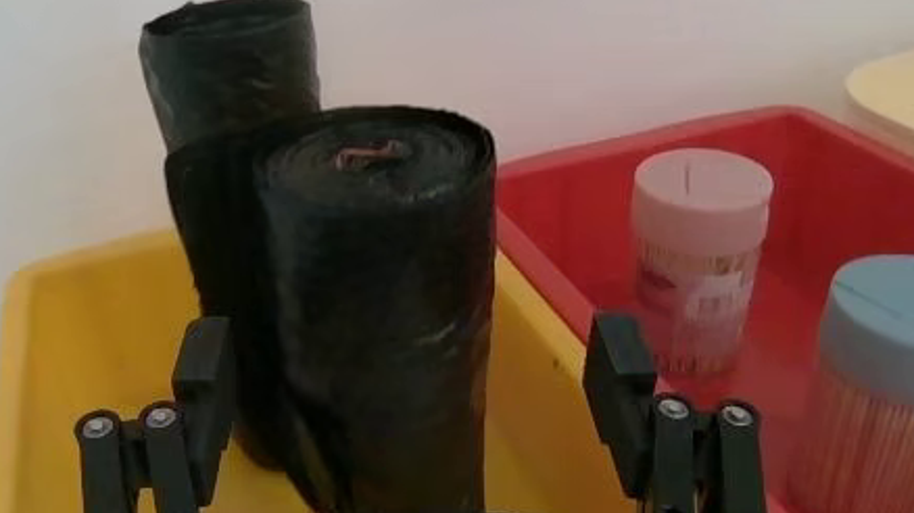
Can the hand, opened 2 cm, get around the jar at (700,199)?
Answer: no
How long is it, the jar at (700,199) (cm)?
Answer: The length of the jar at (700,199) is about 9.2 cm.
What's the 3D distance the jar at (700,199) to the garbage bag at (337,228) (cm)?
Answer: Straight-line distance, the jar at (700,199) to the garbage bag at (337,228): 20.5 cm.
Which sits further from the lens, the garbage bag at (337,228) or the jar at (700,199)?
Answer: Looking at the jar at (700,199) and the garbage bag at (337,228), the one further back is the jar.
